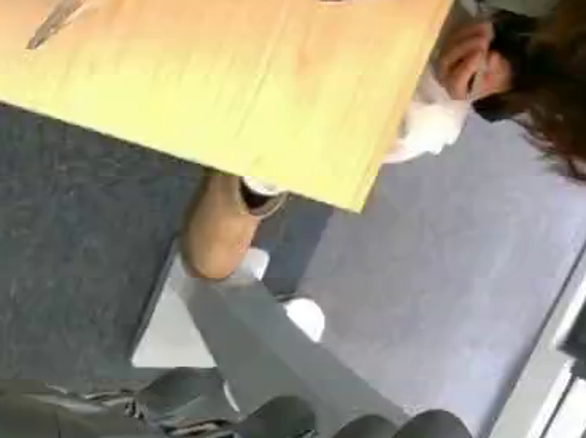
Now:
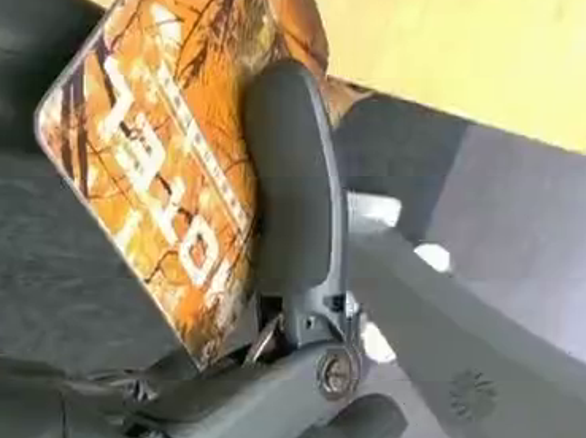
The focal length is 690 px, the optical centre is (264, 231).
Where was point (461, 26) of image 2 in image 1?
[181, 62]
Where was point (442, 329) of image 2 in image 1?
[289, 386]
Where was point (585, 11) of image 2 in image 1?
[340, 65]
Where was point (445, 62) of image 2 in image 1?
[165, 98]
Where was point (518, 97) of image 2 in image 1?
[265, 144]
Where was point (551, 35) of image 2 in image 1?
[300, 84]
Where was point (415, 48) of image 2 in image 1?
[123, 80]
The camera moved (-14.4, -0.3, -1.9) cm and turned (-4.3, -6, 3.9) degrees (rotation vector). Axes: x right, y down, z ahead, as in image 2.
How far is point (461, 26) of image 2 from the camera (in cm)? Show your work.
Match in image 1: (181, 62)
Lens distortion: small
With the camera's turn undone = (181, 62) rotated by (4.3, 6, -3.9) degrees = (239, 11)
Shift in x = 239 − 461 = -222 px
Pixels from centre = 239 − 264 = -25 px
Depth = (focal length × move right − pixels from centre × move ahead) / shift = (690 × (-14.4) − (-25) × (-1.9)) / (-222) = (-9936 − 47.5) / (-222) = -9983.5 / (-222) = 45.0 cm
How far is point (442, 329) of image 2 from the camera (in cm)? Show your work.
Match in image 1: (289, 386)
Lens distortion: small
With the camera's turn undone = (289, 386) rotated by (4.3, 6, -3.9) degrees = (370, 329)
Shift in x = 370 − 442 = -72 px
Pixels from centre = 370 − 264 = 106 px
Depth = (focal length × move right − pixels from centre × move ahead) / shift = (690 × (-14.4) − 106 × (-1.9)) / (-72) = (-9936 − (-201.4)) / (-72) = -9734.6 / (-72) = 135.2 cm
